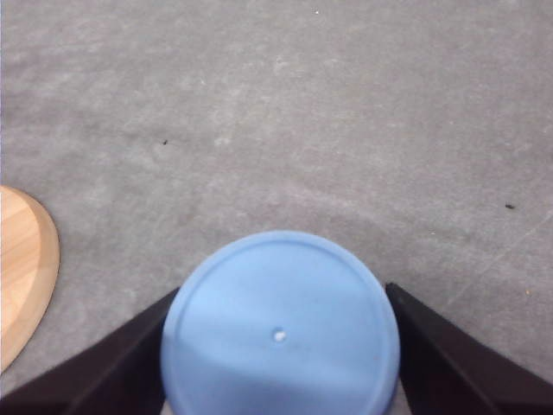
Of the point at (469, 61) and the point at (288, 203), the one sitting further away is the point at (469, 61).
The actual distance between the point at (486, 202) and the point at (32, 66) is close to 37.2 cm.
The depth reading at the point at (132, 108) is 30.0 cm.
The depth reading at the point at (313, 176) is 25.4 cm.
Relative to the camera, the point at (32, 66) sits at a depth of 33.7 cm.
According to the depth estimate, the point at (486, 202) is 23.5 cm from the camera.
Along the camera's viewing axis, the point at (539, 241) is 21.9 cm out.
